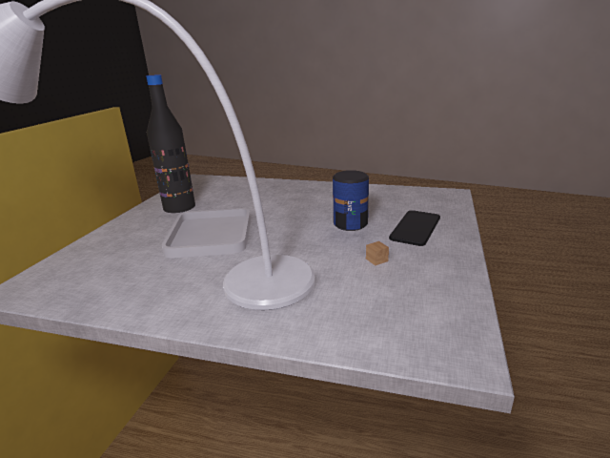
more distant of the block @ column 376, row 253 / the phone @ column 415, row 228:
The phone
straight-line distance the can @ column 350, row 199 to the tray @ column 208, row 233:
303 mm
the surface at column 605, row 282 camera depth:
1950 mm
est. distance the surface at column 200, row 188 to the phone @ column 415, row 228:
605 mm
nearer item, the can @ column 350, row 199 vs the surface at column 54, row 123:
The can @ column 350, row 199
range to the surface at column 200, row 188:
1118 mm
